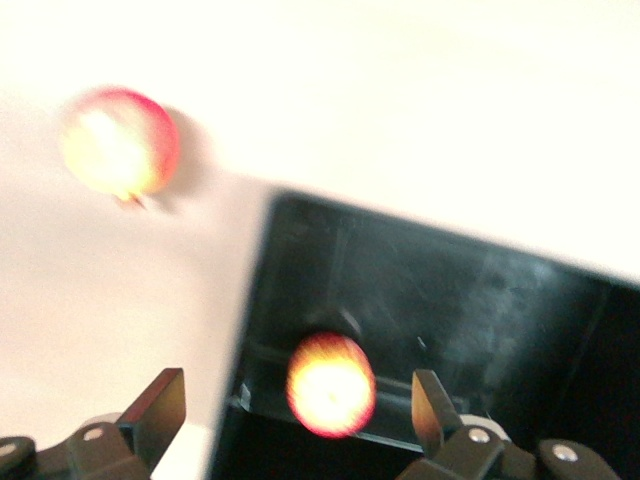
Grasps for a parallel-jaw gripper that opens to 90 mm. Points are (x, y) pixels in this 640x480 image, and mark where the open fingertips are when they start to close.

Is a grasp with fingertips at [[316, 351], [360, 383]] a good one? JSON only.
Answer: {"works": false, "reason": "too_narrow"}

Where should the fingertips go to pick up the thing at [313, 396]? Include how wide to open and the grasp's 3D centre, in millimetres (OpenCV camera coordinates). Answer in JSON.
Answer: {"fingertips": [[279, 380], [381, 378]], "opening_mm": 85, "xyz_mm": [6, 113, 323]}

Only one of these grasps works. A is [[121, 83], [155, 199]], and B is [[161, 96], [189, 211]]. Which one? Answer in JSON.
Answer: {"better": "A", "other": "slips"}

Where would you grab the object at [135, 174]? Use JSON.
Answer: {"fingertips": [[126, 82], [130, 207]]}

